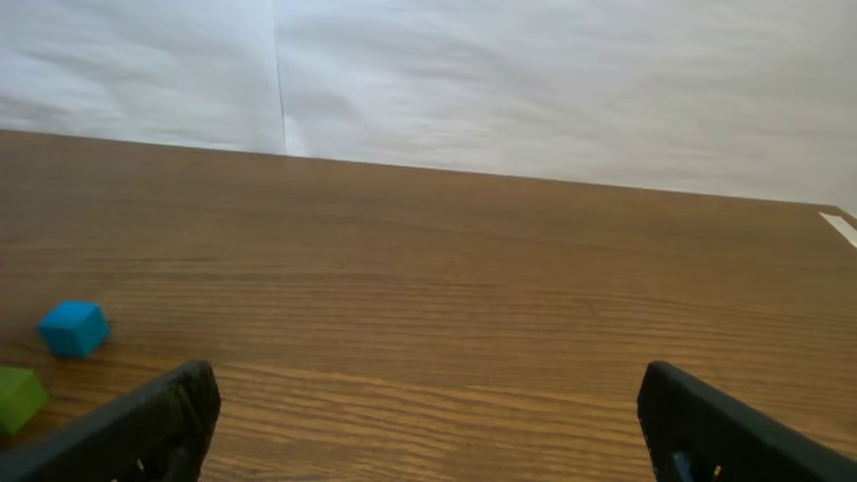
### What is the lateral distance, with direction, from the gripper tips to the blue cube near (72, 327)?
left: 9.6 inches

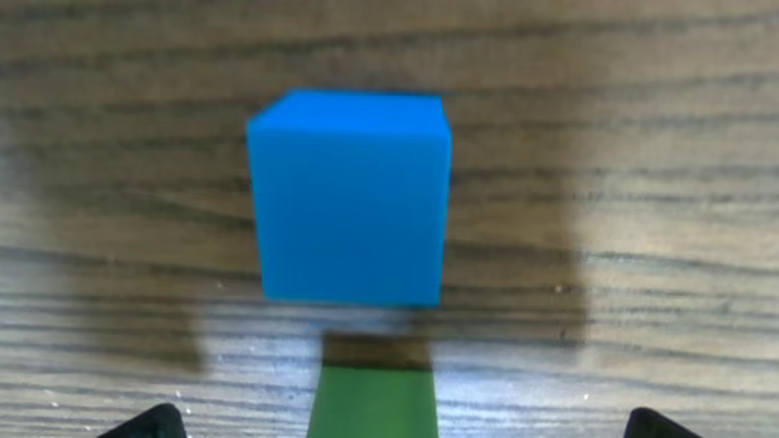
### What is the lateral distance, with direction, from the gripper tips to the larger blue cube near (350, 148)?
left: 0.3 inches

